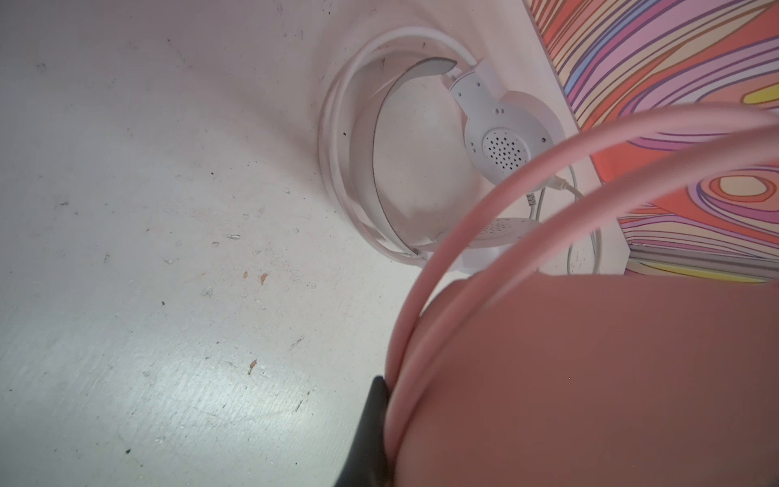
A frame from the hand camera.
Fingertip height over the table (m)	0.148
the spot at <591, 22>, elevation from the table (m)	0.041
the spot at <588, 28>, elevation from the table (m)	0.036
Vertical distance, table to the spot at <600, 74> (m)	0.034
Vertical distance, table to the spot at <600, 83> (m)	0.031
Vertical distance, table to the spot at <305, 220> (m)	0.000
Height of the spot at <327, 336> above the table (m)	0.000
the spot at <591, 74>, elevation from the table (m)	0.023
